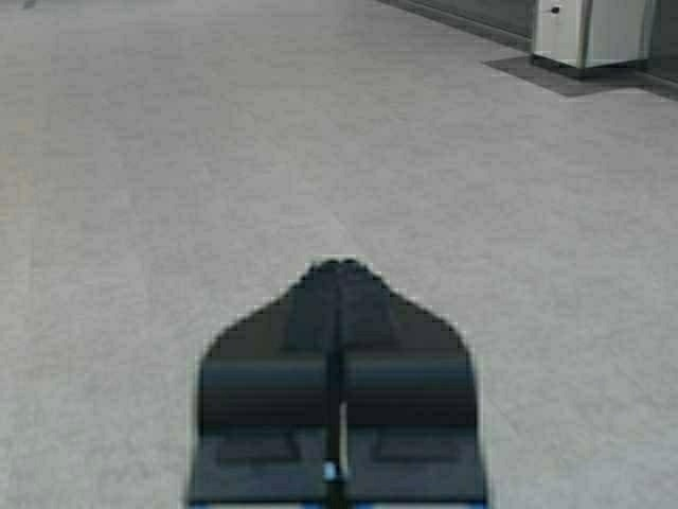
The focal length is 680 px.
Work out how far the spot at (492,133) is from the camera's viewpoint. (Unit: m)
Relative to the camera, the spot at (492,133) sits at a depth of 3.593 meters.
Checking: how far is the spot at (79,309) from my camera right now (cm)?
The spot at (79,309) appears at a camera distance of 226.0 centimeters.
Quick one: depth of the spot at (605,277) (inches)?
The camera sees the spot at (605,277) at a depth of 90.6 inches.
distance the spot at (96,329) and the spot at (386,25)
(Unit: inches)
A straight line from the spot at (96,329) to the spot at (386,25) would be 185.9 inches long.
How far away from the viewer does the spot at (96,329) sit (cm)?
The camera is separated from the spot at (96,329) by 215.4 centimeters.
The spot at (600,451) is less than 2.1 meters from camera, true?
yes
